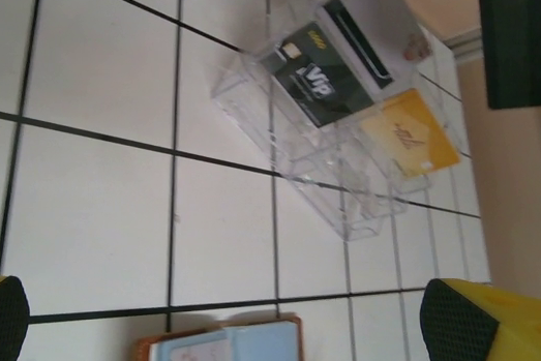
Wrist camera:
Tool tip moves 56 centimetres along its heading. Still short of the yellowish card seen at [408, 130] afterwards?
No
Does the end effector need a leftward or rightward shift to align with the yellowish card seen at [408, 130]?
Right
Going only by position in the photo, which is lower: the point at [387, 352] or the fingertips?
The point at [387, 352]
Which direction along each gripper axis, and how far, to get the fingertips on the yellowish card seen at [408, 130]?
15.8 centimetres right, 6.8 centimetres down, 24.8 centimetres forward
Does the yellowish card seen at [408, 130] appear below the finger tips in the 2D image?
No
